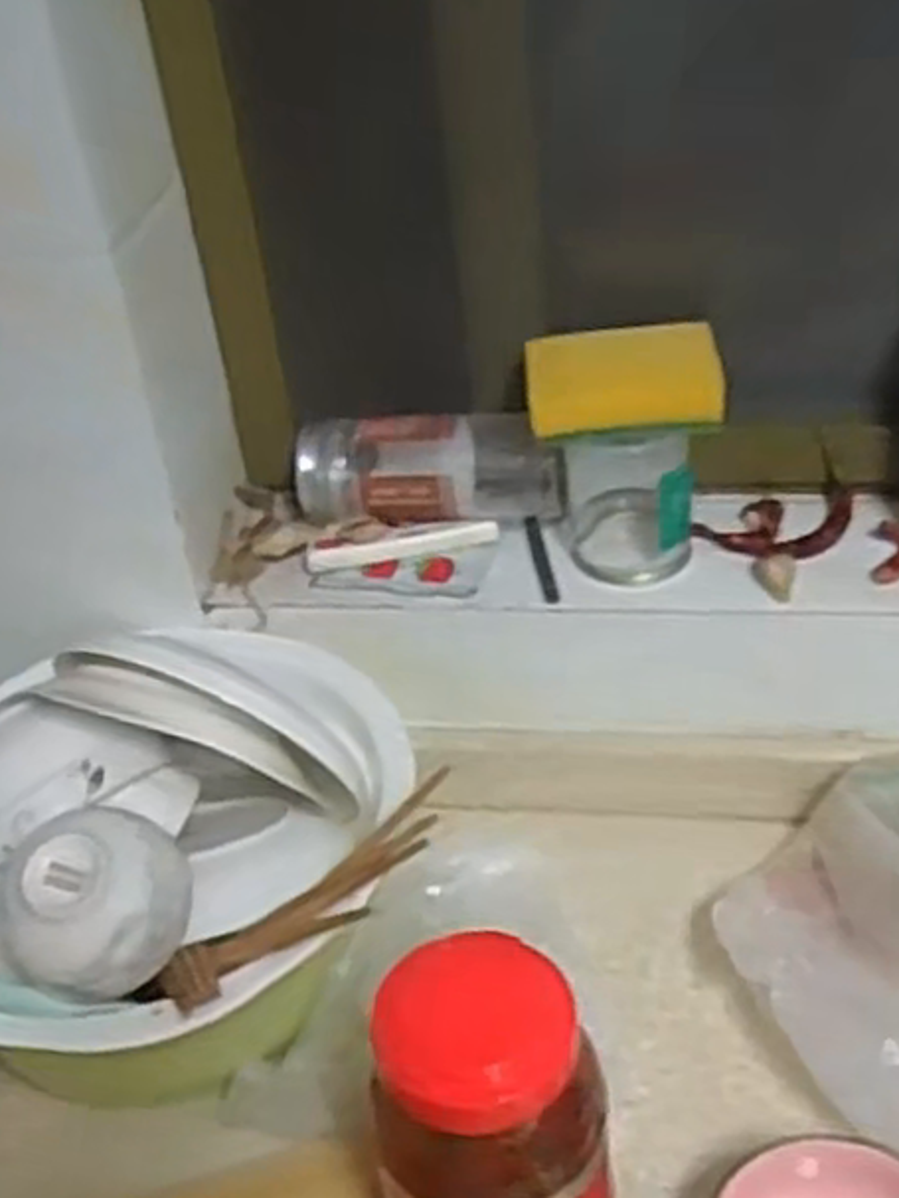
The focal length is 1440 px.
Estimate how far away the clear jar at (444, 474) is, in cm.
85.6
